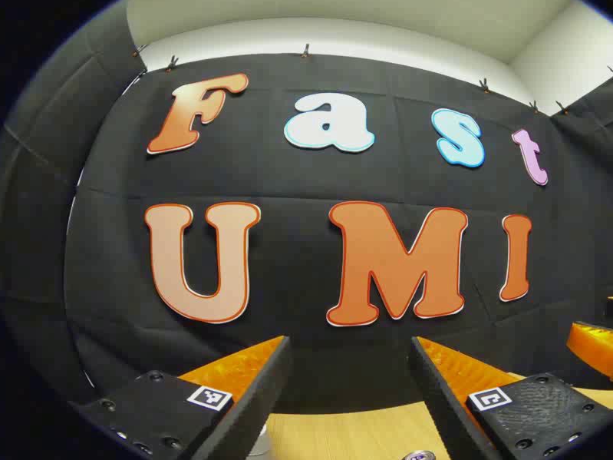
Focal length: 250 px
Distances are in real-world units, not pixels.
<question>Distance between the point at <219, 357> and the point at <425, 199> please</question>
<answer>73.6 centimeters</answer>
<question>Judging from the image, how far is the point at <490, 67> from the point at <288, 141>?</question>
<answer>133.2 centimeters</answer>
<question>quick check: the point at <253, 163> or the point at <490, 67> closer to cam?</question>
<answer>the point at <253, 163></answer>
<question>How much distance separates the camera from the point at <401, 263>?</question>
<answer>54.2 centimeters</answer>
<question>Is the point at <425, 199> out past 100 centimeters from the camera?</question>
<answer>nope</answer>
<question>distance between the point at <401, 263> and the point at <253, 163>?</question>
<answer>46.8 centimeters</answer>
